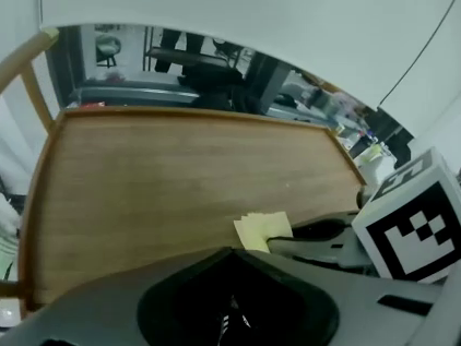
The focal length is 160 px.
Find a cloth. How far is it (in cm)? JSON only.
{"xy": [262, 229], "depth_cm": 19.5}
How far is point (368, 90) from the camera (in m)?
0.71
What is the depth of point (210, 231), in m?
0.20
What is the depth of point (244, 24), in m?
0.41
